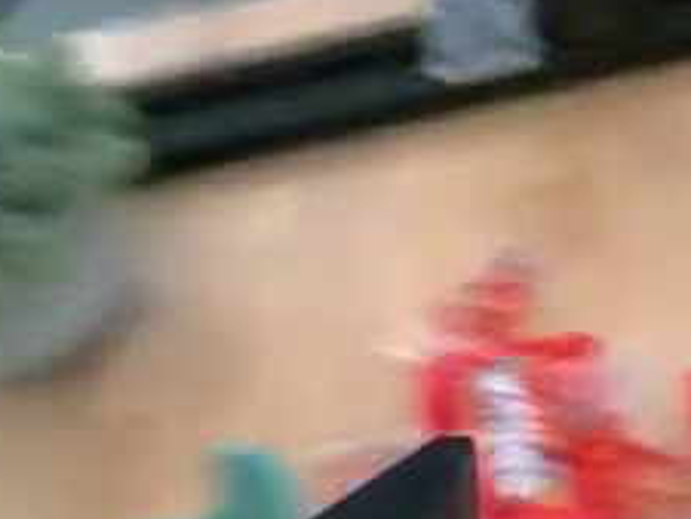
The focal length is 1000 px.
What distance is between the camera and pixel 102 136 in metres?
0.425

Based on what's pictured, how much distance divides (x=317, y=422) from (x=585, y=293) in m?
0.115

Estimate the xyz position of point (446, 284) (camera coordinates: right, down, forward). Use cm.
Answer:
(4.3, 1.0, 42.2)

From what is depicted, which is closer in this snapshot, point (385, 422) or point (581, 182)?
point (385, 422)

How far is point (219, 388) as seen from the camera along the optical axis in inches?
16.75

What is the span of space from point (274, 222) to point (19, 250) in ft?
0.413

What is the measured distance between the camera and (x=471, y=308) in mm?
395

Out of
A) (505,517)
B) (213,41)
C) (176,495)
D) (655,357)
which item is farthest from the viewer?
(213,41)

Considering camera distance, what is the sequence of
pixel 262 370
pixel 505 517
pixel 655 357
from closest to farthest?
pixel 505 517, pixel 655 357, pixel 262 370

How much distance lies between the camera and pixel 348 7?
61.6cm

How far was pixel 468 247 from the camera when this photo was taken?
0.434 metres

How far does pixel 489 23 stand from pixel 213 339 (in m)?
0.216

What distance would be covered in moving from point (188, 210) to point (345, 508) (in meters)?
0.450

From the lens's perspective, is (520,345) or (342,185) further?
(342,185)

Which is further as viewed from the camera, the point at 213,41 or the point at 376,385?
the point at 213,41

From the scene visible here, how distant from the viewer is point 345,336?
0.420m

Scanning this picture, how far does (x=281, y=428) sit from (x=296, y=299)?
7.2cm

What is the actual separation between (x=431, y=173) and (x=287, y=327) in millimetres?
105

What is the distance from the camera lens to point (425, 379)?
37.3 centimetres

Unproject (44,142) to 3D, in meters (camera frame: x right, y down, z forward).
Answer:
(-0.106, -0.042, 0.405)

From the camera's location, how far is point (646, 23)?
1.562 feet

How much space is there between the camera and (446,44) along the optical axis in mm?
520

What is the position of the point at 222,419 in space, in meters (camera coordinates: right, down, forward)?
(-0.046, 0.063, 0.411)
